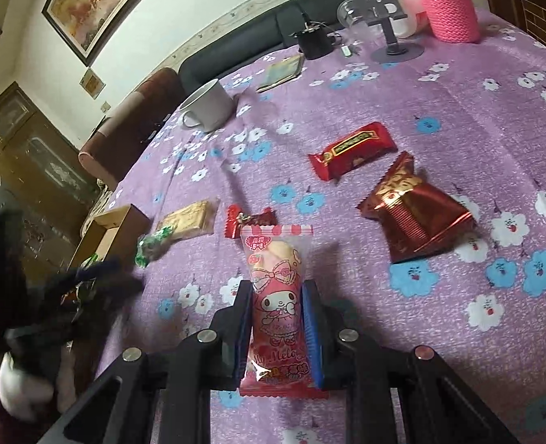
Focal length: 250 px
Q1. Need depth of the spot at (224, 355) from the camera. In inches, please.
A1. Estimated at 2.9 in.

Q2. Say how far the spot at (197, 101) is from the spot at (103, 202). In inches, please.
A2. About 98.5 in.

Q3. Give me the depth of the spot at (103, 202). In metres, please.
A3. Looks like 2.201 m.

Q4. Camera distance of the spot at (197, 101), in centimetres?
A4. Maybe 34.5 cm.

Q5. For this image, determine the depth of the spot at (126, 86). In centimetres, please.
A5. The camera is 179.8 cm from the spot at (126, 86).

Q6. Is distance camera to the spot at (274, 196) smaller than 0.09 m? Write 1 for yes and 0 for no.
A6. 0

